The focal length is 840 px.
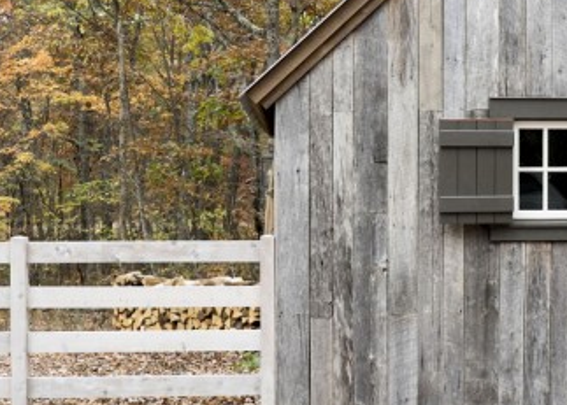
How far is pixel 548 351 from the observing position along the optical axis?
22.0 ft

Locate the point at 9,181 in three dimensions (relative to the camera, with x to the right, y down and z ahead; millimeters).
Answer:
(-6662, -512, 20954)

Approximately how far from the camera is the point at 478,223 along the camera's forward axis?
6586 millimetres

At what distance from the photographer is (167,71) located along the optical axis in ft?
59.4

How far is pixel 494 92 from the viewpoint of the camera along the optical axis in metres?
6.69

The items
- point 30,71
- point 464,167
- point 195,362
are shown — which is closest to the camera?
point 464,167

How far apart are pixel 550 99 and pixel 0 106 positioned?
14.9m

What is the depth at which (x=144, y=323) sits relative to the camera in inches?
485

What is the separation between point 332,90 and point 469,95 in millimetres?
1096

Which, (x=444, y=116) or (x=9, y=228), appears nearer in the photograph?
(x=444, y=116)

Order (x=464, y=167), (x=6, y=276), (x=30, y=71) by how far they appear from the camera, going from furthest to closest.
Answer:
(x=6, y=276) > (x=30, y=71) > (x=464, y=167)

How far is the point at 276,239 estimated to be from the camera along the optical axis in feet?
21.7

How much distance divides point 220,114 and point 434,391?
7935mm

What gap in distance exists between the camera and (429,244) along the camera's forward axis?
6.66 metres

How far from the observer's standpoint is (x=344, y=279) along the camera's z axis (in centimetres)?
665

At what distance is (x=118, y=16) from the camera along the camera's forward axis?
57.9ft

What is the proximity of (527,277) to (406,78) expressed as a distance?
1.87 meters

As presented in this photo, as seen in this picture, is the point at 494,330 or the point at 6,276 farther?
the point at 6,276

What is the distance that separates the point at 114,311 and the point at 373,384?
27.1 ft

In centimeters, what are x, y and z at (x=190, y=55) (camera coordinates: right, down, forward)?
(-209, -333, 1924)

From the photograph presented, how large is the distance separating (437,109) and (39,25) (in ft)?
49.2

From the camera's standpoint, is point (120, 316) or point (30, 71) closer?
point (120, 316)

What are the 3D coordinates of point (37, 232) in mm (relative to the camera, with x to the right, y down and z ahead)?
(-6472, 791, 22639)
